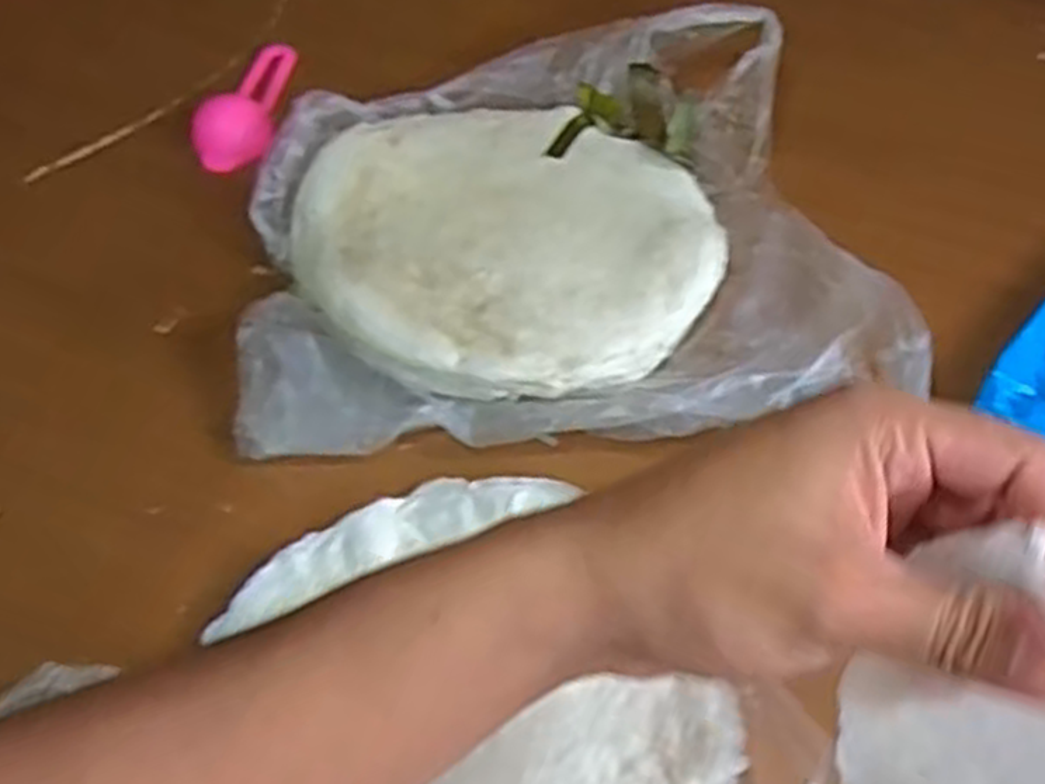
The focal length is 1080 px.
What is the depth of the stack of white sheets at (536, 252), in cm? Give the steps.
Edges: (289, 252), (728, 252)
Actual size across the line of sight ≈ 22.5 cm
Apparent size = 728 - 289 = 439 px
Depth = focal length * actual size / apparent size = 1080 * 22.5 / 439 = 55.4 cm
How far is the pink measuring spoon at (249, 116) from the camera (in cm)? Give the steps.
Edges: (195, 153), (298, 58)
Actual size across the line of sight ≈ 8.1 cm
Apparent size = sqrt((298 - 195)^2 + (153 - 58)^2) = 140 px
Depth = focal length * actual size / apparent size = 1080 * 8.1 / 140 = 62.5 cm
